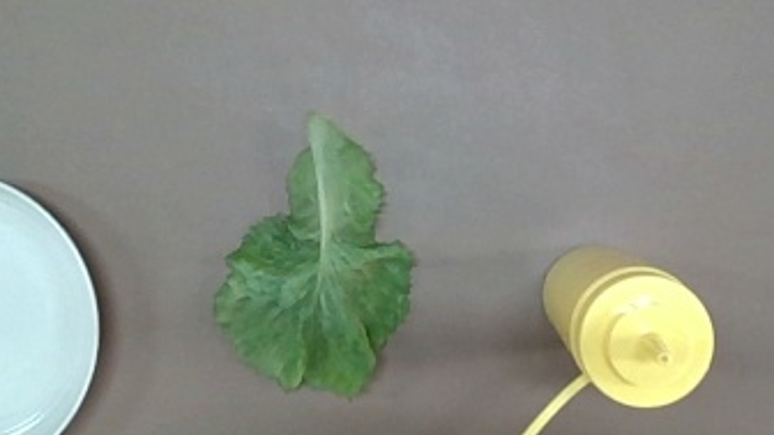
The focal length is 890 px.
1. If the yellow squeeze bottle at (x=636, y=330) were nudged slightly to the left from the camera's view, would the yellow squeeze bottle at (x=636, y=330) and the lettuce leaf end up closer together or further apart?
closer together
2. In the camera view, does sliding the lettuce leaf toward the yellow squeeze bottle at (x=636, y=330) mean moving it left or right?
right
